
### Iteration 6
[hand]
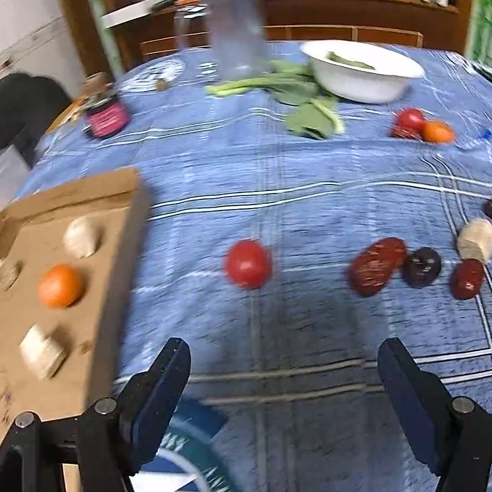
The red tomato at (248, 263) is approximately 31 millimeters in width.

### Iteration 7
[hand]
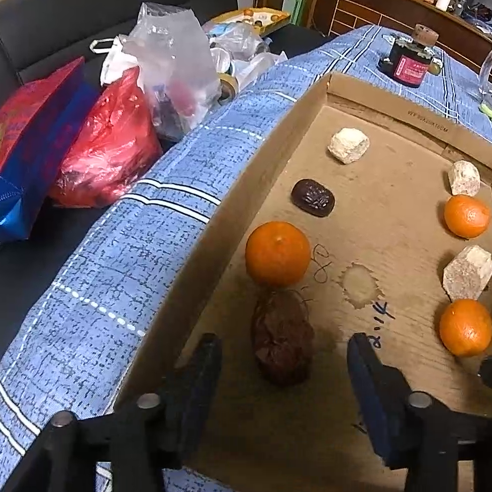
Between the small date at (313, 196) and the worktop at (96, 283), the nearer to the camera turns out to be the worktop.

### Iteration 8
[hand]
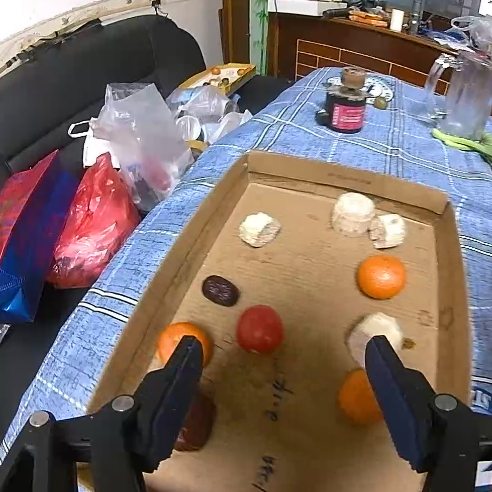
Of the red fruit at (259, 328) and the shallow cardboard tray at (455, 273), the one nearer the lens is the red fruit.
